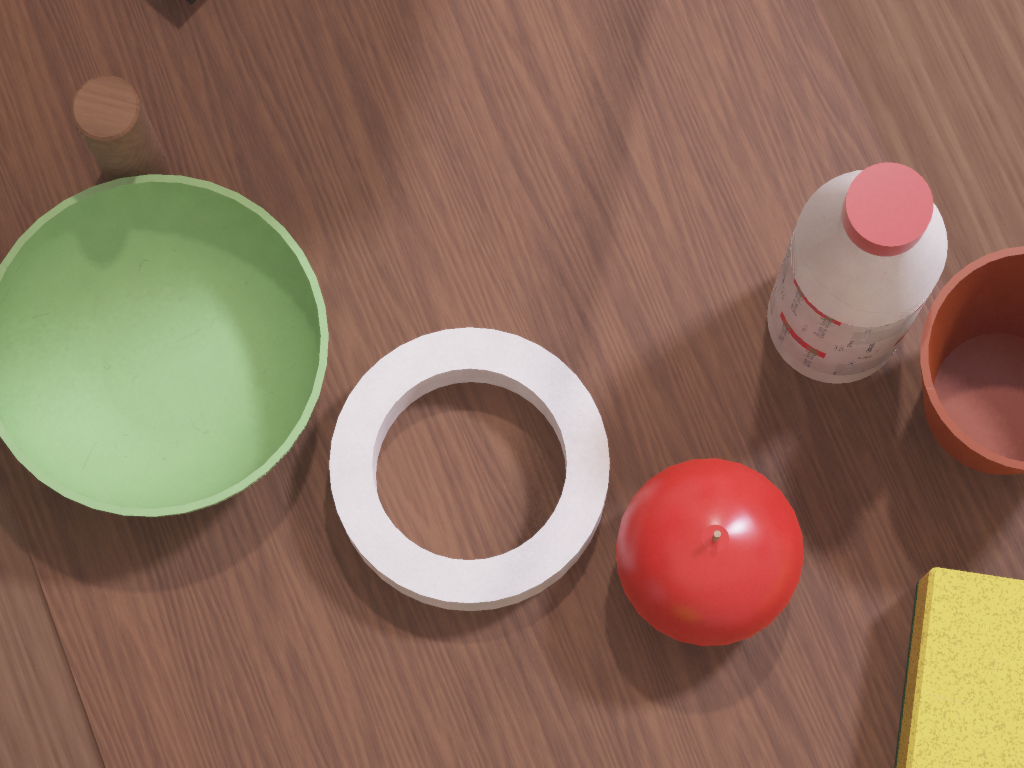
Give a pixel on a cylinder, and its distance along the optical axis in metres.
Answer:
(117,129), 0.942 metres

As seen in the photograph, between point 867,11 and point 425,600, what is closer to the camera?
point 425,600

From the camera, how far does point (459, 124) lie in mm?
1025

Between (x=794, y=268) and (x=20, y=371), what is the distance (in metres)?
0.31

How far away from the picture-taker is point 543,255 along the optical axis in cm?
101.3

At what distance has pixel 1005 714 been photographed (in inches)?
36.78

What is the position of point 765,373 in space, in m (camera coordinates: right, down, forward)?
(0.102, -0.004, 1.001)

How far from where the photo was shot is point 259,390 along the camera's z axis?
0.99m

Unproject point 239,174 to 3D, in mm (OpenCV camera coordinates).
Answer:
(-112, -86, 1021)

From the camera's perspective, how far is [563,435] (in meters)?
0.97

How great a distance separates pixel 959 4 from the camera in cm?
103.7

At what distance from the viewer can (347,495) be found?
967 mm

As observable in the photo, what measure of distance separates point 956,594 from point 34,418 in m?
0.36

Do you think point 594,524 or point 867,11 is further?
point 867,11

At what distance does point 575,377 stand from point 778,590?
0.12 m

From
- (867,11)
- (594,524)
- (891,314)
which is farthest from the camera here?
(867,11)

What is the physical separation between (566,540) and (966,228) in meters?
0.21

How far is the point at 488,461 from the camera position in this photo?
994 millimetres
